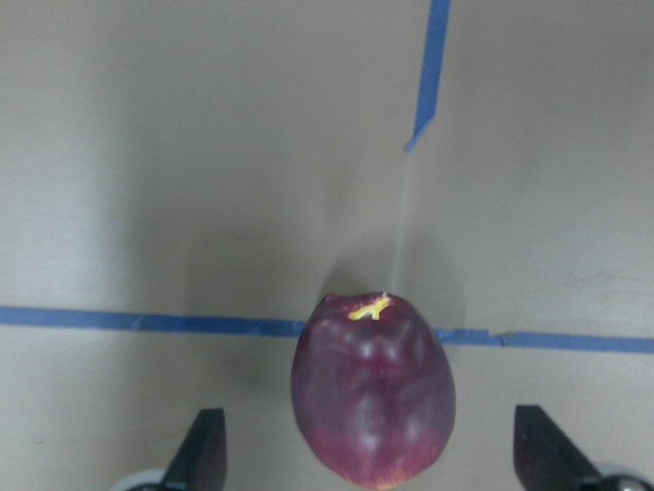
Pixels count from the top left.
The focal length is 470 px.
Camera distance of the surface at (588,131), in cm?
24.7 centimetres
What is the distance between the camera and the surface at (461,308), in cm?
26.2 centimetres
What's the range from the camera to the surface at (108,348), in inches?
9.6 inches
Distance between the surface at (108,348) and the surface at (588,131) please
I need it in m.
0.274 metres
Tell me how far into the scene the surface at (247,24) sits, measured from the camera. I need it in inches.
8.6 inches
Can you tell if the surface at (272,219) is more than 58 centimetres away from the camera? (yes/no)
No
